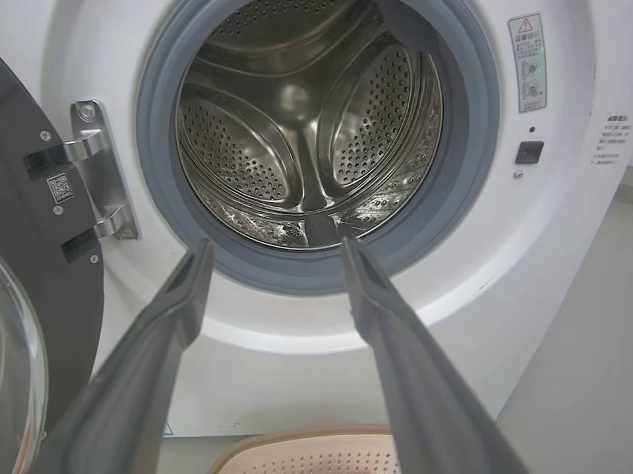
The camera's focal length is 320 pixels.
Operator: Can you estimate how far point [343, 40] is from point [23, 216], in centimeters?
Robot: That's roughly 58.5 cm.
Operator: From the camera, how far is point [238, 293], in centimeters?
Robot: The camera is 39.4 cm from point [238, 293].
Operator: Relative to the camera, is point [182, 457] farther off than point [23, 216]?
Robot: yes
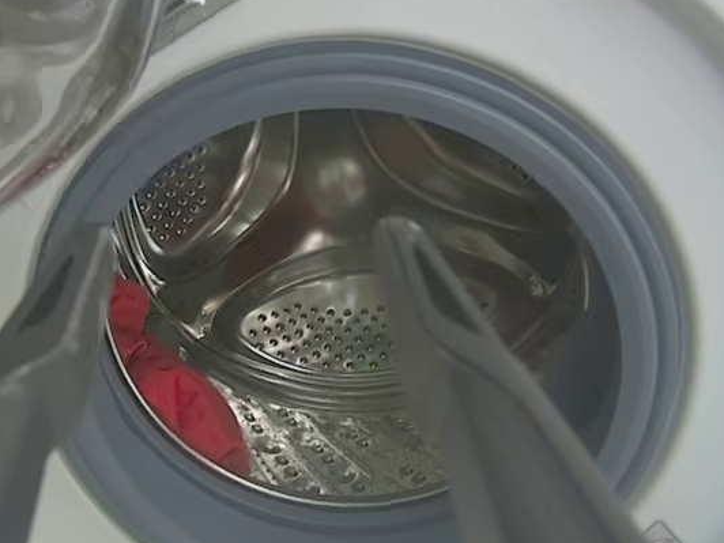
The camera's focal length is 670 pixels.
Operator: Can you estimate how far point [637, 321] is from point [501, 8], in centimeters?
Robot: That's roughly 16.7 cm.
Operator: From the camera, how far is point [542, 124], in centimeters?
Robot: The camera is 32.0 cm from point [542, 124].
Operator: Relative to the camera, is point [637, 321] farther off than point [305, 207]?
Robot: no
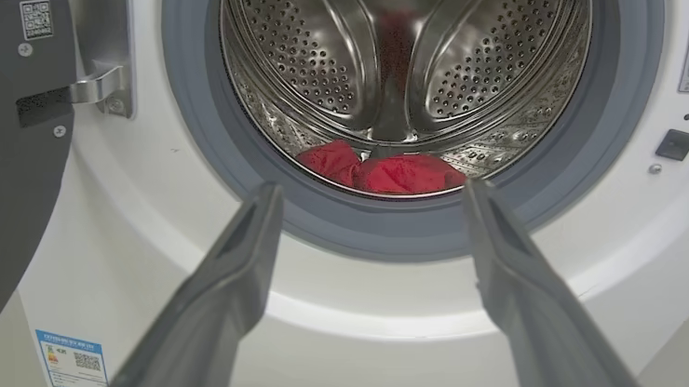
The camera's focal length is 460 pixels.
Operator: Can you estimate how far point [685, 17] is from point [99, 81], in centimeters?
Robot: That's roughly 39.1 cm.
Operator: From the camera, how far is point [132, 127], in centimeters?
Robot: The camera is 36.5 cm from point [132, 127].
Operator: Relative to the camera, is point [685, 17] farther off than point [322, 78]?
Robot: no
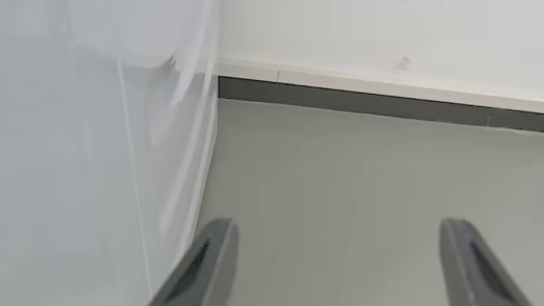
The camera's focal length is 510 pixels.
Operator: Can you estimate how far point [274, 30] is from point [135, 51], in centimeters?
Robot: That's roughly 59.5 cm.
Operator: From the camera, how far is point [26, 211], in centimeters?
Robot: The camera is 29.8 cm from point [26, 211].
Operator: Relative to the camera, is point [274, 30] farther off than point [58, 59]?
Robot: yes
